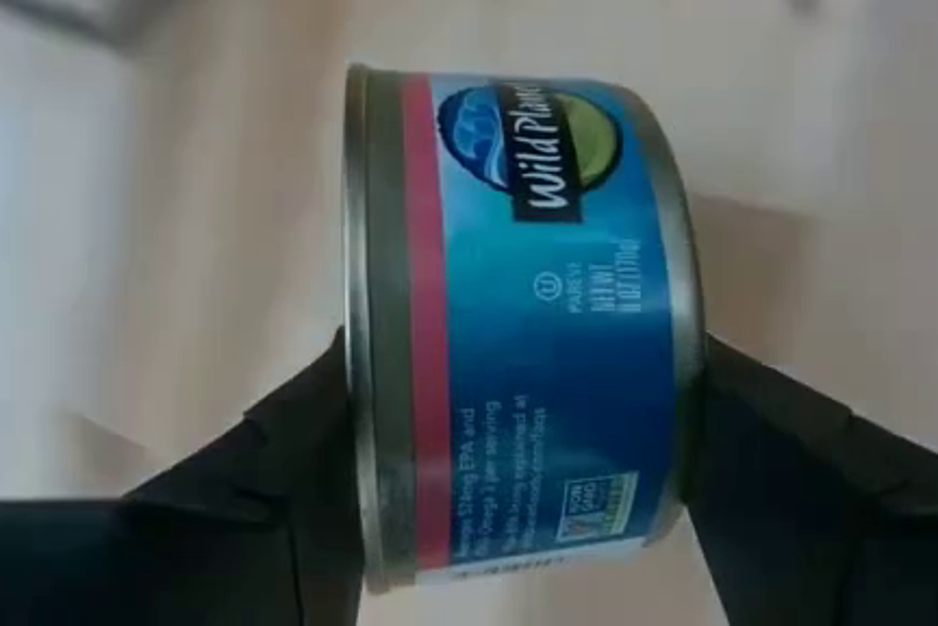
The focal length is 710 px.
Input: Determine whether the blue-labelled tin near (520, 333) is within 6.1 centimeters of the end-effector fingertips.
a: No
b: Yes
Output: b
